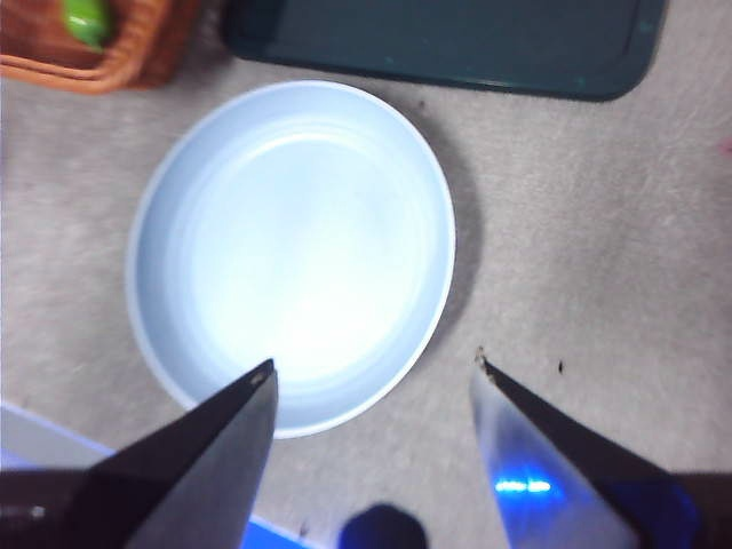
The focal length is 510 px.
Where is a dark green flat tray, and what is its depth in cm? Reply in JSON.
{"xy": [446, 47], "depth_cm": 29.9}
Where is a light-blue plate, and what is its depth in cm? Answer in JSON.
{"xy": [292, 245], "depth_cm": 31.3}
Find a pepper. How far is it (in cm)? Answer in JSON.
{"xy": [86, 18], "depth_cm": 34.8}
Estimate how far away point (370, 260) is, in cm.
29.7
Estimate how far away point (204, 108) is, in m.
0.350
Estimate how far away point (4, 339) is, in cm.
37.2
